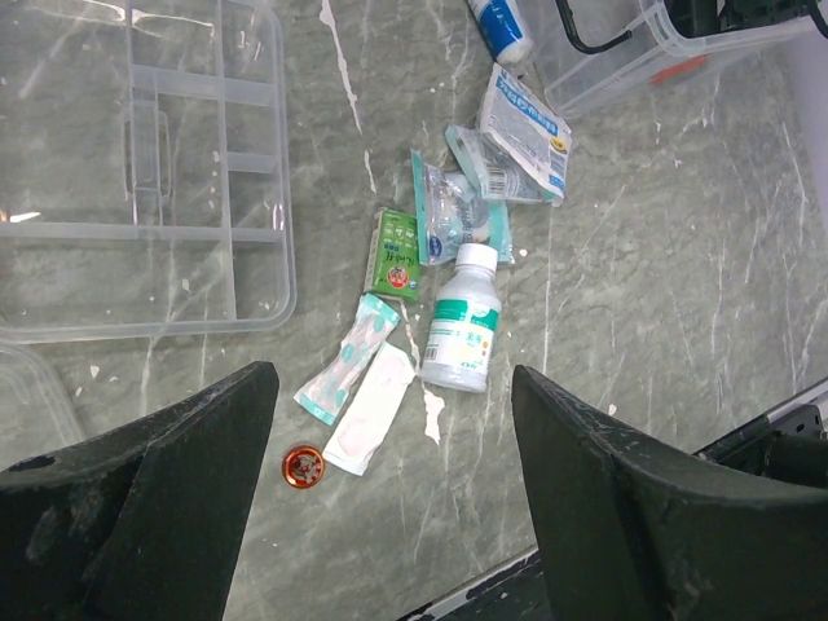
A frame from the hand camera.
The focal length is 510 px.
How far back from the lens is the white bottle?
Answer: 333 mm
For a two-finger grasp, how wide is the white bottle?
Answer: 45 mm
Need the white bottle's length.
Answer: 103 mm
